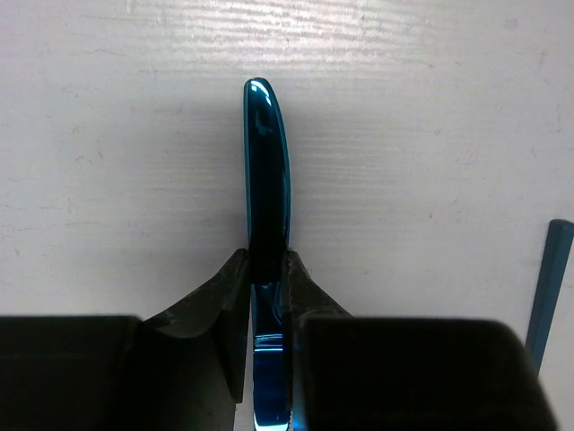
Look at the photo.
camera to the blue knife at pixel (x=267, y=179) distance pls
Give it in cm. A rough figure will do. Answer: Looks like 13 cm.
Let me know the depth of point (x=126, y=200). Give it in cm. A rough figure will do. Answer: Roughly 14 cm from the viewpoint.
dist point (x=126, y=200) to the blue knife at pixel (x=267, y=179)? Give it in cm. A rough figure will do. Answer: Around 6 cm.
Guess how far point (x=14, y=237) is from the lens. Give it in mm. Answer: Maybe 143 mm.
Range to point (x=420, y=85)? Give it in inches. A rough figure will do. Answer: The camera is 5 in from point (x=420, y=85).
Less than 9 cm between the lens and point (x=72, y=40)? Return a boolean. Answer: false
